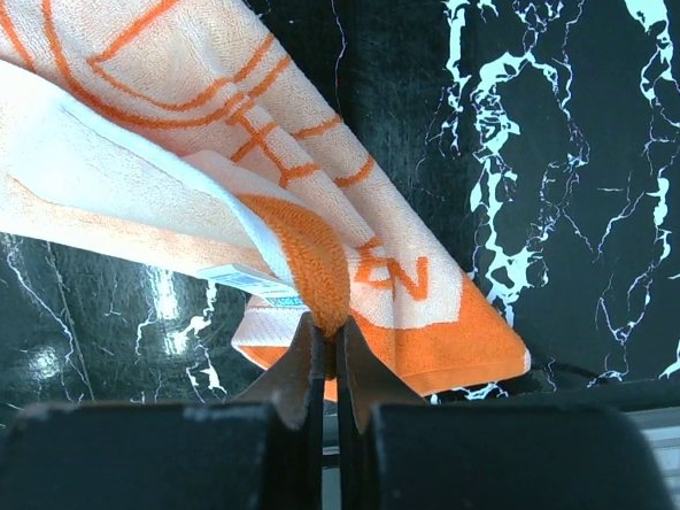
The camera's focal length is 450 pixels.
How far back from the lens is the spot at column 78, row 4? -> roughly 210 mm
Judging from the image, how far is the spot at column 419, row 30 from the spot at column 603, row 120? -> roughly 116 mm
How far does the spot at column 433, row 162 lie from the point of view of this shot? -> roughly 253 mm
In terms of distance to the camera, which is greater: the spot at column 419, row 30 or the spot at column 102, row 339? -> the spot at column 102, row 339
